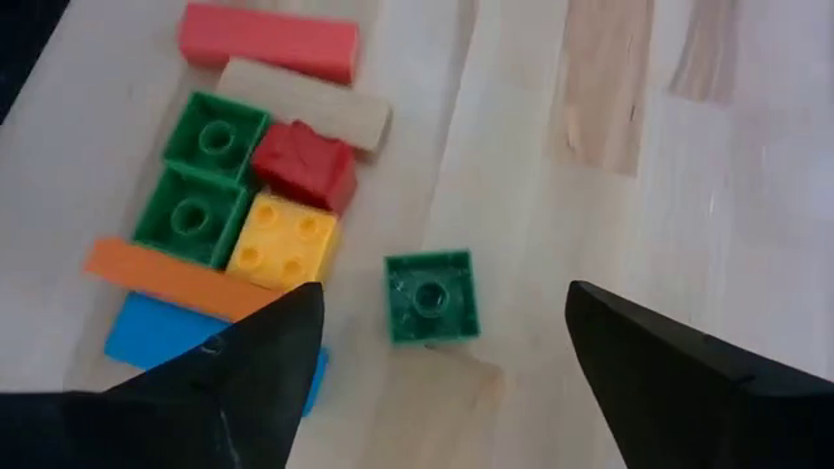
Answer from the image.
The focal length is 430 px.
Query: gap between jaw tips and the red studded block located at 302,162?
Result: 7.9 centimeters
Query: What lateral correction lines the TCP up with the yellow cube?
Result: 5.6 centimeters left
Query: Determine if the end effector, advanced 3 centimeters along its pointing direction, would still be short of the yellow cube. Write 1 for yes and 0 for no.
Result: 1
